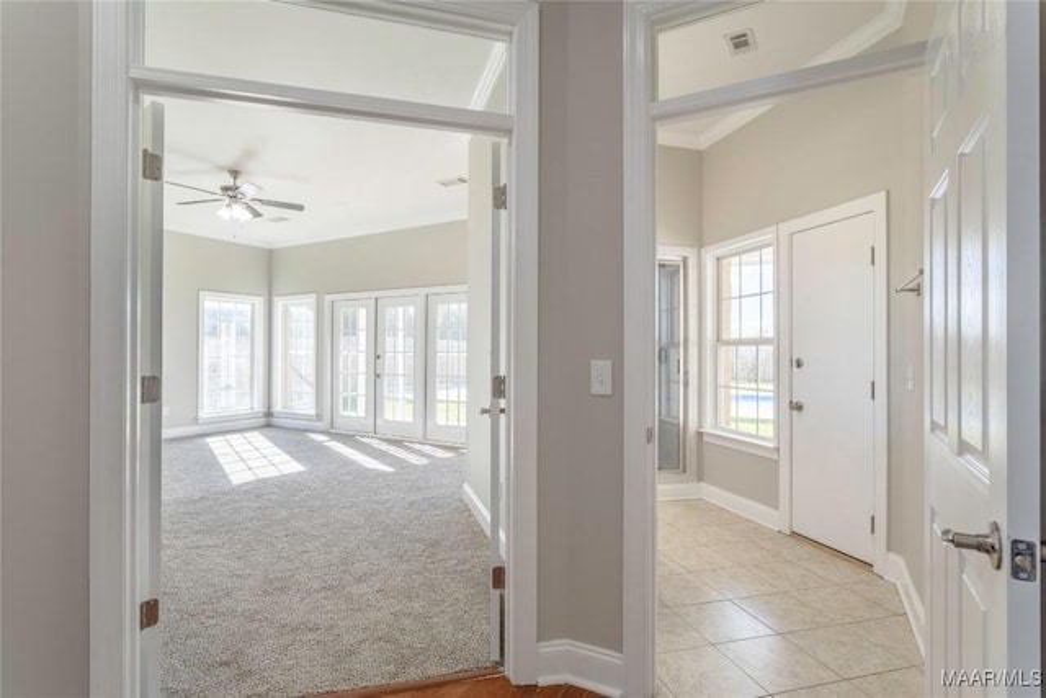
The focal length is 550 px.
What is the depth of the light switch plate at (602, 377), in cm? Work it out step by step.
Edges: (601, 359), (602, 396)
Real size ≈ 13.5 cm
Size in the image = √((602 - 601)² + (396 - 359)²) = 37 px
Distance = focal length · real size / size in the image = 550 · 13.5 / 37 = 200.7 cm
